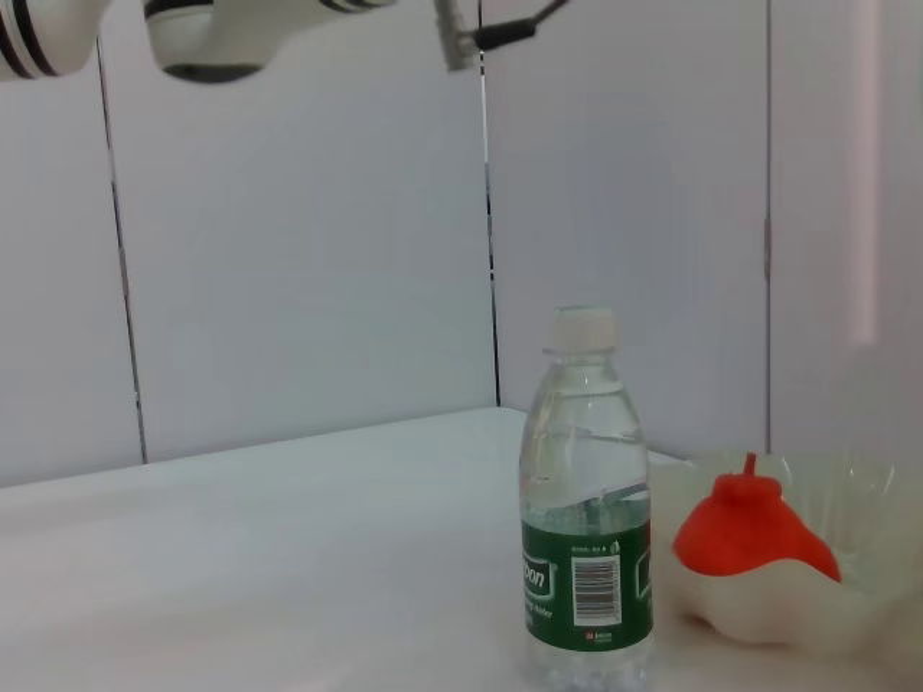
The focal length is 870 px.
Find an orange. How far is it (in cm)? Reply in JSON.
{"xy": [750, 526], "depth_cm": 45.8}
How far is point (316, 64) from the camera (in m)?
0.895
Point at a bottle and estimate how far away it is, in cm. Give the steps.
Pixel: (584, 518)
Endpoints: (519, 502), (649, 498)
Span in the image = √((649 - 519)² + (502 - 498)²) = 130 px
True span ≈ 5.8 cm
Distance = focal length × true span / span in the image = 870 × 5.8 / 130 = 38.8 cm
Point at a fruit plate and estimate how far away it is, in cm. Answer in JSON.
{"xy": [864, 607], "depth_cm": 37.9}
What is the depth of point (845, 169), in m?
0.613
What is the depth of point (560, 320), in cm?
38.4
